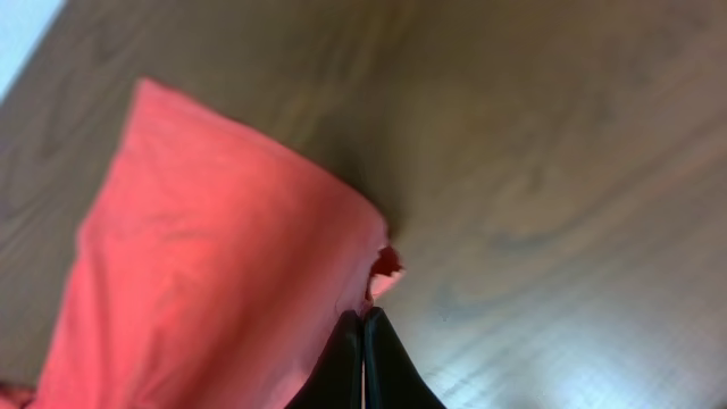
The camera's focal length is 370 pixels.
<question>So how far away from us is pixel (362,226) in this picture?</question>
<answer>It's 13.1 inches away.</answer>
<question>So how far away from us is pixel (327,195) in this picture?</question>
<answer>It's 13.5 inches away.</answer>
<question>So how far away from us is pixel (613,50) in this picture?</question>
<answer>It's 11.0 inches away.</answer>
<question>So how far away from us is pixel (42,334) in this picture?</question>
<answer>It's 17.6 inches away.</answer>
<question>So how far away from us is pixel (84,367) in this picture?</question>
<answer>It's 16.8 inches away.</answer>
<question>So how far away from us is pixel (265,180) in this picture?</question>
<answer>It's 14.2 inches away.</answer>
